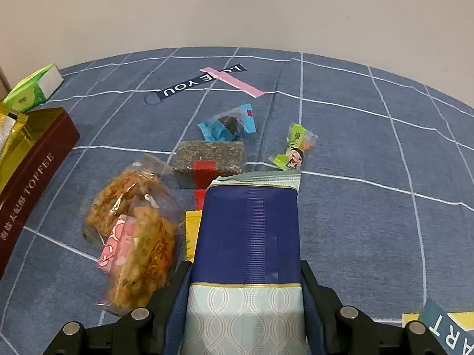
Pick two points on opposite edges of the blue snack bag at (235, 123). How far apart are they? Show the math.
Real size ≈ 5.4 cm
Edge pixels: (203, 136), (253, 116)
Size in pixels = √((253 - 203)² + (136 - 116)²) = 54 px
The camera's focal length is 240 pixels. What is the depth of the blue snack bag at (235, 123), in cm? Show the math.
Distance from the camera = focal length × real size / size in pixels = 240 × 5.4 / 54 = 24.0 cm
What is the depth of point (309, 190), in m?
0.207
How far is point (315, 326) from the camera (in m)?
0.078
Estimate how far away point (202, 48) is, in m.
0.395
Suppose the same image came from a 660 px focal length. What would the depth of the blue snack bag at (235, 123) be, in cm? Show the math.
Distance from the camera = focal length × real size / size in pixels = 660 × 5.4 / 54 = 66.0 cm
